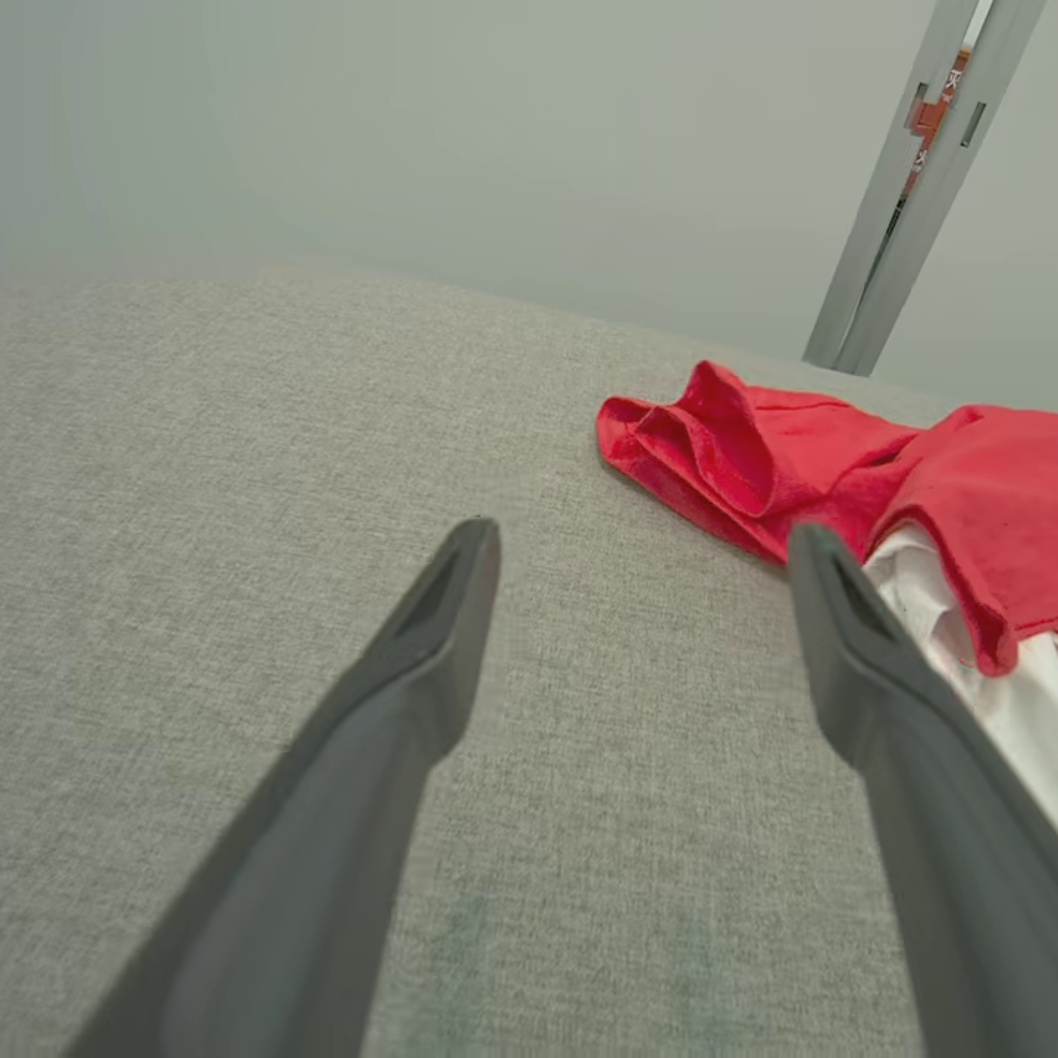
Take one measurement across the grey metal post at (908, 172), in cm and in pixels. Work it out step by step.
Actual span: about 7.8 cm
Edges: (878, 160), (957, 194)
Apparent span = sqrt((957 - 878)^2 + (194 - 160)^2) = 86 px
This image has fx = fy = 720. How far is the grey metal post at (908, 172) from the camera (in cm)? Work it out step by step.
Distance from the camera = focal length * actual span / apparent span = 720 * 7.8 / 86 = 65.3 cm
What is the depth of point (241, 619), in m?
0.194
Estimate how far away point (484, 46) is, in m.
0.584
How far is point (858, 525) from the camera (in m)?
0.255
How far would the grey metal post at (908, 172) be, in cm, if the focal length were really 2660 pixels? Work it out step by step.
Distance from the camera = focal length * actual span / apparent span = 2660 * 7.8 / 86 = 241.3 cm
